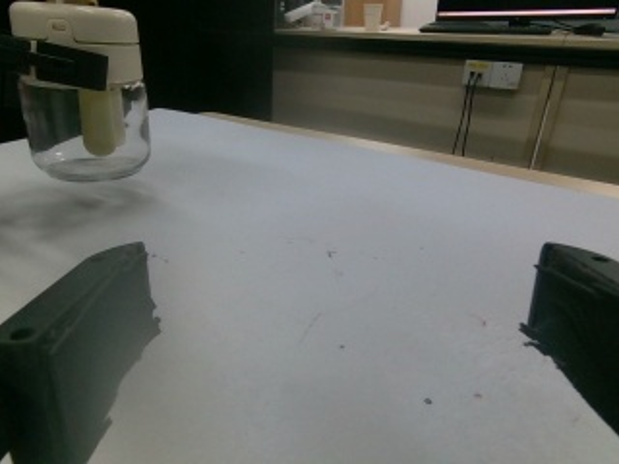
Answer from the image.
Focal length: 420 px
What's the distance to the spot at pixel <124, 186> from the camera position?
0.385 m.

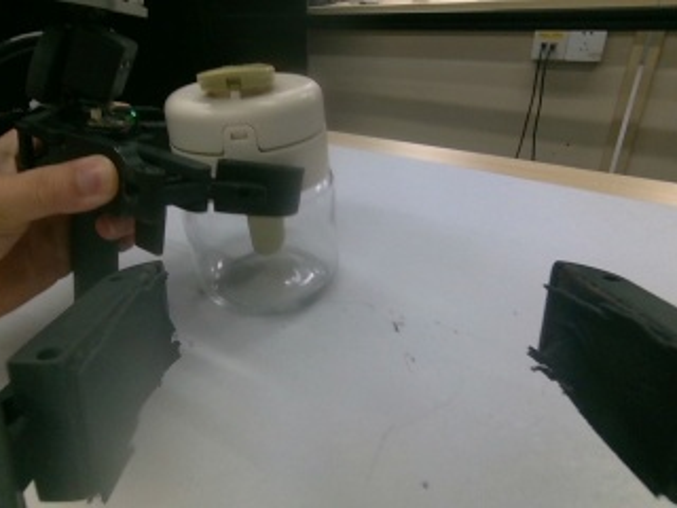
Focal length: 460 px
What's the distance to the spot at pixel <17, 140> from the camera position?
0.211 m.

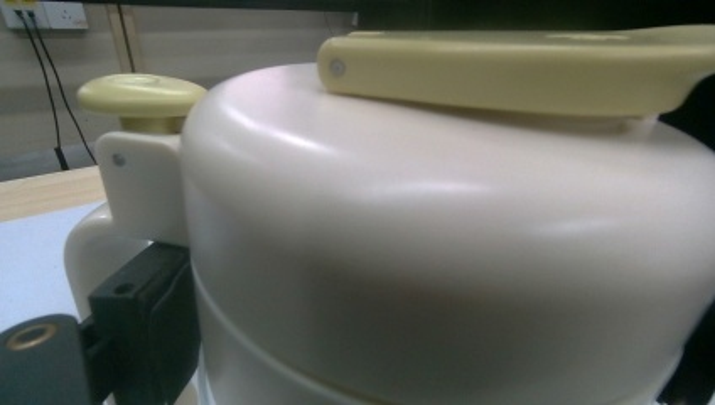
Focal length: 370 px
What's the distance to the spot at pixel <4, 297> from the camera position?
0.188 m.

